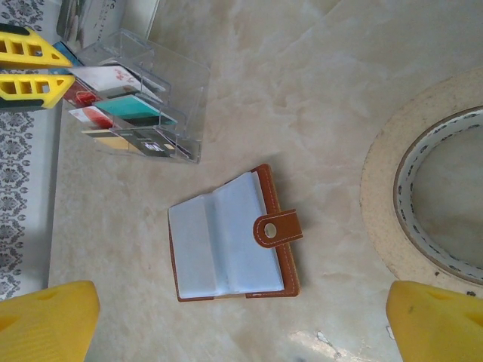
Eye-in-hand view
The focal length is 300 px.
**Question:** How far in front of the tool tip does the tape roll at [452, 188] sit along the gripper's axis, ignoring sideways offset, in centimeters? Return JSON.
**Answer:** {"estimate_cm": 8.1}

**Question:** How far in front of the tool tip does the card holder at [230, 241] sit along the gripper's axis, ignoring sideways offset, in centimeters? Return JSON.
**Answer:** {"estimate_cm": 14.7}

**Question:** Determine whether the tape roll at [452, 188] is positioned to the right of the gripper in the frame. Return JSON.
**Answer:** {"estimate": true}

